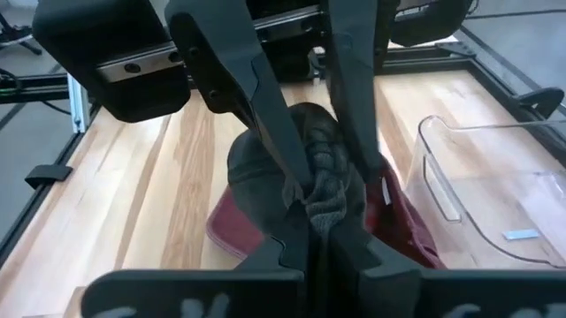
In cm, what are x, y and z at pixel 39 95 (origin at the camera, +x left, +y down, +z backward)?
(47.5, -12.7, -55.1)

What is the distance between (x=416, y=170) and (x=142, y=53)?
0.373 meters

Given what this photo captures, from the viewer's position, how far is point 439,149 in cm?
42.6

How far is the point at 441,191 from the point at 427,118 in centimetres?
24.3

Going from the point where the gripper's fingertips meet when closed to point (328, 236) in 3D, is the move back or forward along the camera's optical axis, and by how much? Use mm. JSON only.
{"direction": "back", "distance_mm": 30}

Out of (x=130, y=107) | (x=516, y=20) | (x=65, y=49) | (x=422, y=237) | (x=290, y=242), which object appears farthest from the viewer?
(x=516, y=20)

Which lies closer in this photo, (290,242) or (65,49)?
(290,242)

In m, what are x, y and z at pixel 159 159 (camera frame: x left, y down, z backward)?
(0.189, -0.002, -0.434)

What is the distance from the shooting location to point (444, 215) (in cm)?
26.7

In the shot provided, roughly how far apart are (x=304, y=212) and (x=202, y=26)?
7.3cm

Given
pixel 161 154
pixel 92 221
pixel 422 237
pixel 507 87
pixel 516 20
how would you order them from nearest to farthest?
pixel 422 237 < pixel 92 221 < pixel 161 154 < pixel 507 87 < pixel 516 20

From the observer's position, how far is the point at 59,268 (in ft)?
1.052

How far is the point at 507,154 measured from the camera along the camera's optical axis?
16.24 inches

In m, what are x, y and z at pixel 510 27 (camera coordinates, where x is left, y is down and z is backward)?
(-2.125, -1.251, -2.664)

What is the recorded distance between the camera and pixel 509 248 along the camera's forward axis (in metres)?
0.316

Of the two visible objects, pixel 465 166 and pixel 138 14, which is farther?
pixel 465 166

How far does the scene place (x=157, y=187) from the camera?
0.396m

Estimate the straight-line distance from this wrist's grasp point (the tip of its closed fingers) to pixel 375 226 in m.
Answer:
0.235

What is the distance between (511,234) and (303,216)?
357 millimetres

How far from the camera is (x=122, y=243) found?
1.113ft

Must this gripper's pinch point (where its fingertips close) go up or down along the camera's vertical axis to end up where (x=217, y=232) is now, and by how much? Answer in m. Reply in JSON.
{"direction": "down", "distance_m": 0.061}

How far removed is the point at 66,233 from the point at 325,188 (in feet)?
1.277

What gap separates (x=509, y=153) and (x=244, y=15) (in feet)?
1.529

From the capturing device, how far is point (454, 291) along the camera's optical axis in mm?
35

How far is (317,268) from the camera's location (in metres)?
0.087

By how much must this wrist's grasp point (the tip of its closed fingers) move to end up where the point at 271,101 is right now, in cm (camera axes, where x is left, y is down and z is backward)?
(1.5, -3.9, 1.2)

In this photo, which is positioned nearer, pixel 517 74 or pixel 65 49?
pixel 65 49
